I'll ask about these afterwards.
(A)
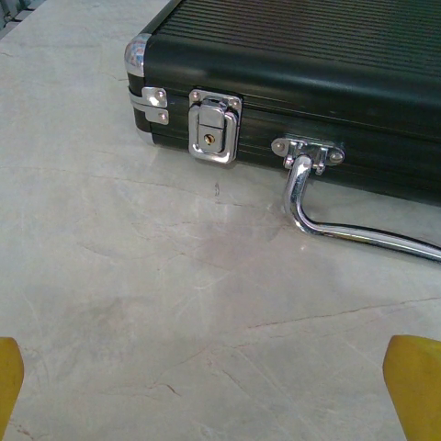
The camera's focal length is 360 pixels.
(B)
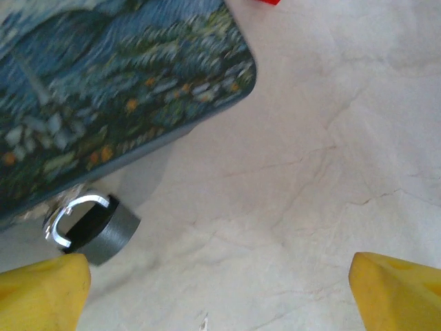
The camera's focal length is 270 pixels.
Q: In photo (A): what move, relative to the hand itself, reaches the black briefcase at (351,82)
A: It needs 2.6 inches to the right, 2.3 inches up and 3.9 inches forward.
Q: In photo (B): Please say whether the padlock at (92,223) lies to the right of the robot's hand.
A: No.
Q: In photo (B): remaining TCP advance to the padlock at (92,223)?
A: 1.2 inches forward.
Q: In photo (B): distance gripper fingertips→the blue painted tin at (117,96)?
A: Around 2.6 inches to the blue painted tin at (117,96).
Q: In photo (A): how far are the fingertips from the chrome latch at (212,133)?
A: The chrome latch at (212,133) is 5.0 inches away.
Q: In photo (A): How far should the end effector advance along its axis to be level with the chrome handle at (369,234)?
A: That'd be 3.3 inches.
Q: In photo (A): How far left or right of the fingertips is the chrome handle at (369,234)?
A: Estimate: 3.2 inches to the right.
